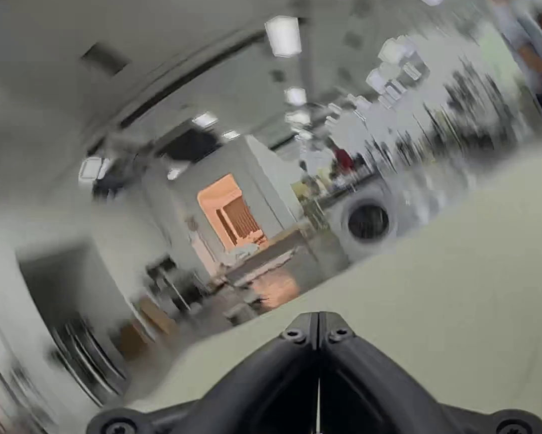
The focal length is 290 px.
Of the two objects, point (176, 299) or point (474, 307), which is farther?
point (176, 299)

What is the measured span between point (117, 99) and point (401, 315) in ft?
25.543

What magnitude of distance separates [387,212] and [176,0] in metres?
5.361

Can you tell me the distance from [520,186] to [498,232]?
326 mm

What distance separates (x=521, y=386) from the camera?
236 millimetres

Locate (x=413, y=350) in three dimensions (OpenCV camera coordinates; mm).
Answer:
(269, 272, 478)

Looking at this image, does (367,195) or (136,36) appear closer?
(367,195)

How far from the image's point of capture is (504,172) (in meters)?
0.995

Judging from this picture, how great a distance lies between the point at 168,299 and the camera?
6132mm

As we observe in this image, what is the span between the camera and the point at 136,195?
7047 millimetres

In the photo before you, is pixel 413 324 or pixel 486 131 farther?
pixel 486 131

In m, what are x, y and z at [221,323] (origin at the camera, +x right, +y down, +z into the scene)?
(-0.712, 1.473, 3.806)

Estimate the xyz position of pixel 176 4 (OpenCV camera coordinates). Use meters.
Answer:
(-2.018, -4.007, 4.346)

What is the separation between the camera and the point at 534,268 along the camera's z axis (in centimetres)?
40.7

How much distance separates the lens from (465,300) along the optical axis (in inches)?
19.61

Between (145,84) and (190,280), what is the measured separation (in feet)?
16.163

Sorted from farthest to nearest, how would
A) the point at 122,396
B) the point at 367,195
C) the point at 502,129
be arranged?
the point at 502,129 > the point at 122,396 > the point at 367,195

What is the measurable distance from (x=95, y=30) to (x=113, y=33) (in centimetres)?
40.9

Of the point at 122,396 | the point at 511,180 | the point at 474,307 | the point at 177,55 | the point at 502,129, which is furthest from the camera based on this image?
the point at 177,55

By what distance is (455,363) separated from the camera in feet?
1.218

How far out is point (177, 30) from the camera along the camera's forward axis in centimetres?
511.2

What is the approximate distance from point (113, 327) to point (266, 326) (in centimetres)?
562.6

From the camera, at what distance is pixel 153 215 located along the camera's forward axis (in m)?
7.029
